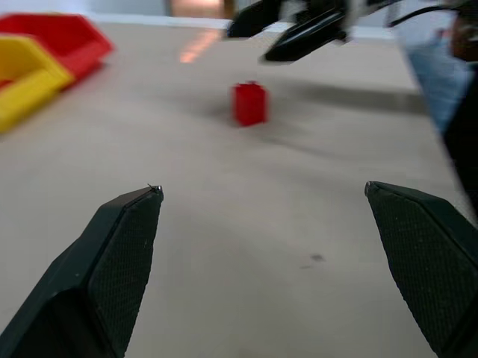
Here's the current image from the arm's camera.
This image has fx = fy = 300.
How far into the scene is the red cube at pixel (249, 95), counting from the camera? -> approx. 309 mm
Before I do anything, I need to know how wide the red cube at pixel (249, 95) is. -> approx. 36 mm
